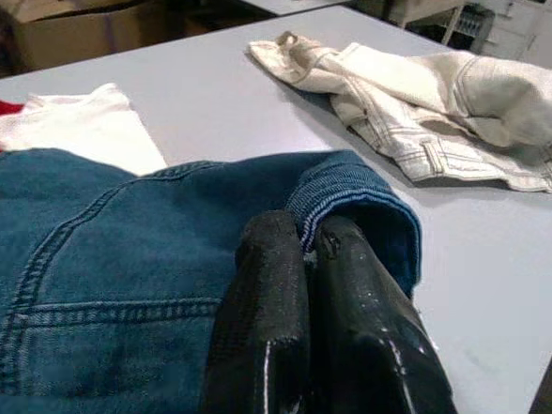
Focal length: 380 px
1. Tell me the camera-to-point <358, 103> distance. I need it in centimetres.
Roughly 49.1 centimeters.
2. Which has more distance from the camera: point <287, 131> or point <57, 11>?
Point <57, 11> sits farther back.
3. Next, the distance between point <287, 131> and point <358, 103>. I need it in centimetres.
9.9 centimeters
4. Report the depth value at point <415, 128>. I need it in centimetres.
About 46.8 centimeters.
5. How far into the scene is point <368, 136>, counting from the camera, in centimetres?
The depth is 49.7 centimeters.
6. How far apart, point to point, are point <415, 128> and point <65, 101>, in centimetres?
Looks like 44.0 centimeters.
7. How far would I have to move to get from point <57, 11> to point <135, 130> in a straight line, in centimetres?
Best guess: 92.6 centimeters.
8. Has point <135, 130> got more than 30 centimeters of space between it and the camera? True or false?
true
